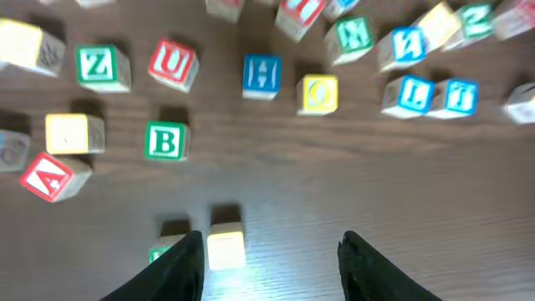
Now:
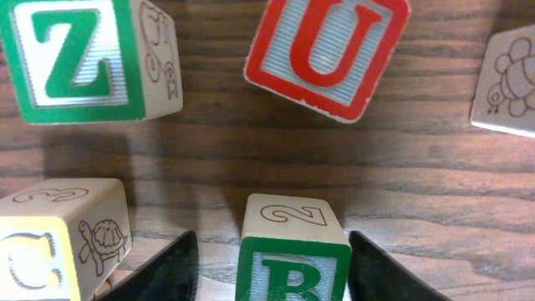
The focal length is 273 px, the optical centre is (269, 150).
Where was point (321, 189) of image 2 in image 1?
[188, 123]
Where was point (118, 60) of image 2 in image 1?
[109, 66]
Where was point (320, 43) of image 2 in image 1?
[169, 61]
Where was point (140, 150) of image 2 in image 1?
[112, 107]
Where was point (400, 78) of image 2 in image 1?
[215, 79]
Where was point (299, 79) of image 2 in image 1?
[164, 71]
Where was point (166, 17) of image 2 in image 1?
[126, 57]
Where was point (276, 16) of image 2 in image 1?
[156, 54]
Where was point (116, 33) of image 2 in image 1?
[109, 58]
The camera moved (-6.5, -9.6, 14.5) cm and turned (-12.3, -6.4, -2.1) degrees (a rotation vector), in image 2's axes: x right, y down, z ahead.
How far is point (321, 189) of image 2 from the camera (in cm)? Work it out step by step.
Match in image 1: (188, 123)
Lens distortion: small
Without the rotation = (188, 123) rotated by (12.3, 6.4, 2.1) degrees = (220, 61)
Parallax in y = 61 - 189 = -128 px
Pixels from centre = 61 - 150 = -89 px
Depth = (focal length × move down - pixels from centre × move ahead) / parallax = (273 × (-9.6) - (-89) × 14.5) / (-128) = (-2620.8 - (-1290.5)) / (-128) = -1330.3 / (-128) = 10.4 cm
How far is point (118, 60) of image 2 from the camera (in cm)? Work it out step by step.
Match in image 1: (109, 66)
Lens distortion: small
Without the rotation = (109, 66) rotated by (12.3, 6.4, 2.1) degrees = (139, -2)
Parallax in y = -2 - 60 = -62 px
Pixels from centre = -2 - 150 = -152 px
Depth = (focal length × move down - pixels from centre × move ahead) / parallax = (273 × (-9.6) - (-152) × 14.5) / (-62) = (-2620.8 - (-2204)) / (-62) = -416.8 / (-62) = 6.7 cm
